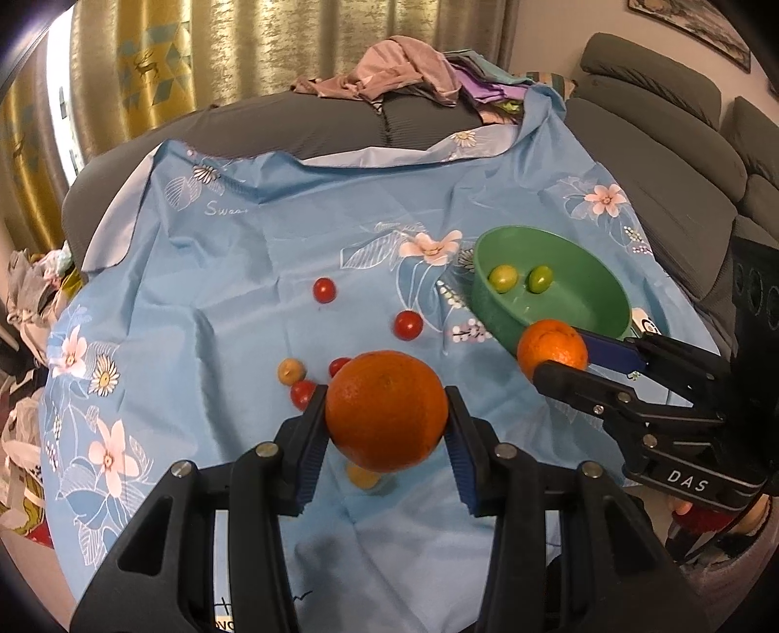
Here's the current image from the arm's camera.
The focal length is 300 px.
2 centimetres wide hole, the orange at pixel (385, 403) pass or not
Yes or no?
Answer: No.
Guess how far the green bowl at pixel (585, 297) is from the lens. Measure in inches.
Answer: 13.7 inches.
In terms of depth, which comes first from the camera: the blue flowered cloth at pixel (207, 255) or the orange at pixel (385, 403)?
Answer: The orange.
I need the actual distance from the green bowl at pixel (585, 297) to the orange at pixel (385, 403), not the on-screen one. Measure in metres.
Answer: 0.376 metres.
